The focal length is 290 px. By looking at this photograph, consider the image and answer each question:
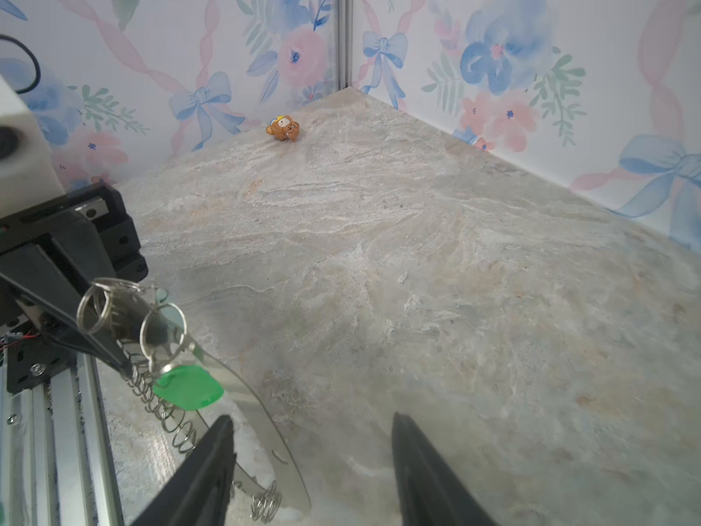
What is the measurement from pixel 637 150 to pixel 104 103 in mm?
896

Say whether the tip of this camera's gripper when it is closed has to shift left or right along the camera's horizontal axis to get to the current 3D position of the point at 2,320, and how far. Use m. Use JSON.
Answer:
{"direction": "left", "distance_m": 0.192}

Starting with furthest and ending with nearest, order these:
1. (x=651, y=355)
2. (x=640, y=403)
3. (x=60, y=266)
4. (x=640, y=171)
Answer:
1. (x=640, y=171)
2. (x=651, y=355)
3. (x=640, y=403)
4. (x=60, y=266)

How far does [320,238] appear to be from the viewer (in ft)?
1.525

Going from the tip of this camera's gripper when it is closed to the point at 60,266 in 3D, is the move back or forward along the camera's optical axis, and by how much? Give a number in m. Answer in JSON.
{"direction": "forward", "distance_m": 0.058}

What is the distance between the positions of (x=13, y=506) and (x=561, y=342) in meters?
0.589

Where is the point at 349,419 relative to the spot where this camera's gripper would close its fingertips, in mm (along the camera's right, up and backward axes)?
(8, -101, -212)

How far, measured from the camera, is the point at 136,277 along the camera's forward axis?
0.207m

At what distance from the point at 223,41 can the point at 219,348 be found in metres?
0.601

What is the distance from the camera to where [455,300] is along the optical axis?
0.401m

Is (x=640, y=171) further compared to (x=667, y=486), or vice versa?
(x=640, y=171)

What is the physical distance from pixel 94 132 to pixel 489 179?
2.501ft

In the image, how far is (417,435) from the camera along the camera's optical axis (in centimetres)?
8.4

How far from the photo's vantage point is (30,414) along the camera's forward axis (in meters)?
0.291

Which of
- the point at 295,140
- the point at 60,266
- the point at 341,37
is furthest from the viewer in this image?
the point at 341,37

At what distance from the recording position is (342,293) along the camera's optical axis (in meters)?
0.402

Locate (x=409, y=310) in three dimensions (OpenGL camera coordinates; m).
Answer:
(0.072, -0.058, -0.389)

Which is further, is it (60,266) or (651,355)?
(651,355)

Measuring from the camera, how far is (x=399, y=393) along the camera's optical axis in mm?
326

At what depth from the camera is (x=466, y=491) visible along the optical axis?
68mm

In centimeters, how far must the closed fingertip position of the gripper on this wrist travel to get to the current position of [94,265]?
15.1

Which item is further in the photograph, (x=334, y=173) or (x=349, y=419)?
(x=334, y=173)

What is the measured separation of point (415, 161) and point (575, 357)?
389mm

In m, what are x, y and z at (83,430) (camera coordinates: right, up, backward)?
(-0.296, -0.173, -0.293)

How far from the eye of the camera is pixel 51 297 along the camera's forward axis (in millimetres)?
130

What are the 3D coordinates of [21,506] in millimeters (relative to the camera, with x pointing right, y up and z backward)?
(-313, -217, -245)

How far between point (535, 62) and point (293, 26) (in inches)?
20.01
